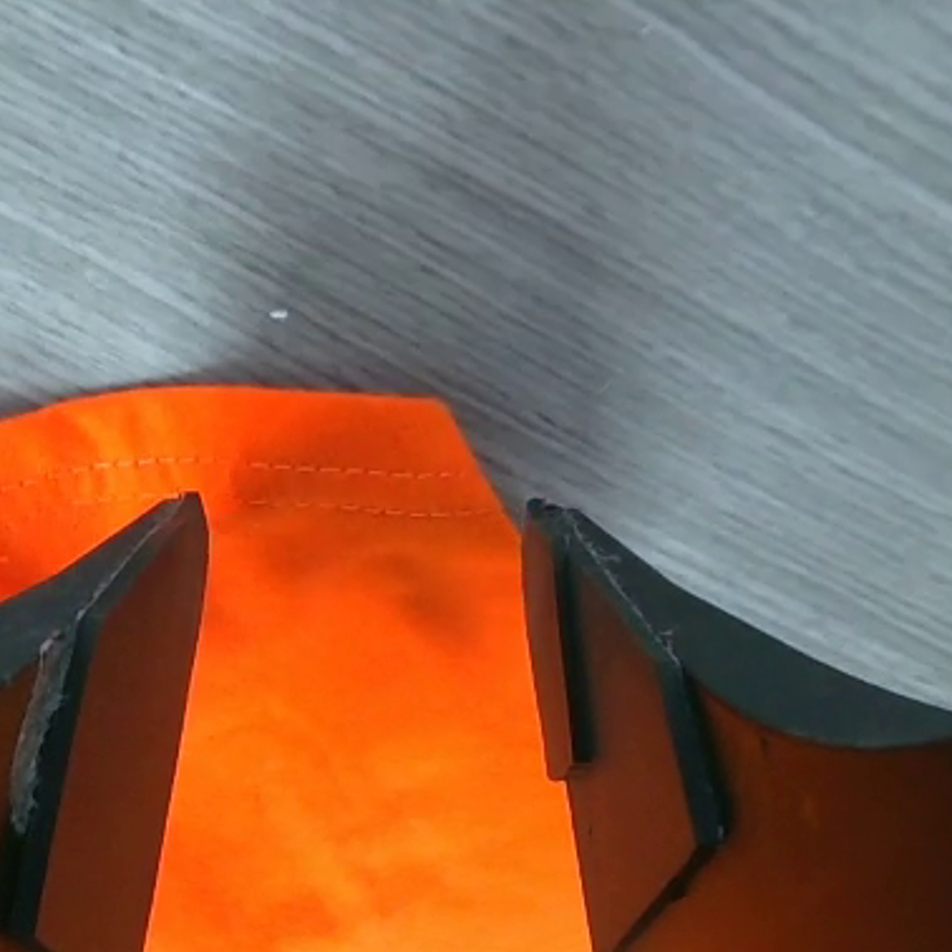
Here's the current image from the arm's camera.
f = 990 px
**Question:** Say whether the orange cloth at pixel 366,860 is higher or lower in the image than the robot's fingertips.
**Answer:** The orange cloth at pixel 366,860 is lower in the image.

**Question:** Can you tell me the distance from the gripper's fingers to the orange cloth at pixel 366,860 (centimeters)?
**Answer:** The orange cloth at pixel 366,860 is located 6.4 centimetres from the end effector's fingertips.

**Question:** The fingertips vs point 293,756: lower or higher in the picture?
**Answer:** In the picture, the fingertips appear higher than point 293,756.

